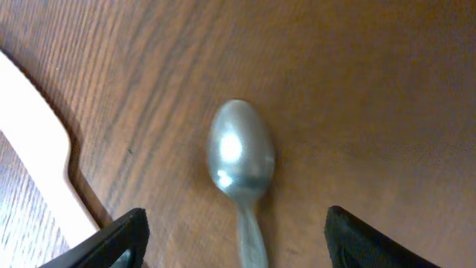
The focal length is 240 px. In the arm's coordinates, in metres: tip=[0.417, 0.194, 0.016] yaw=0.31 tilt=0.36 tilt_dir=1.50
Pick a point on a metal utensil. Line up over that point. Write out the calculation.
Metal utensil: at (240, 145)
Spot straight below the gripper: (230, 198)
Error right in the picture ≈ 0.004 m
Error up in the picture ≈ 0.026 m
Picture right, in the arm's axes = (cos(yaw), sin(yaw)) = (cos(0.31), sin(0.31)) = (0.952, 0.305)
Picture up, in the arm's axes = (-sin(yaw), cos(yaw)) = (-0.305, 0.952)
Move = error right × picture right + error up × picture up = 0.004 × (0.952, 0.305) + 0.026 × (-0.305, 0.952) = (-0.004, 0.026) m
Goal = tip + move = (0.417, 0.194) + (-0.004, 0.026) = (0.413, 0.220) m
Length of the move = √((-0.004)² + 0.026²) = 0.026 m
Lined up already (within 0.02 m)? 0.026 ≥ 0.02, so no
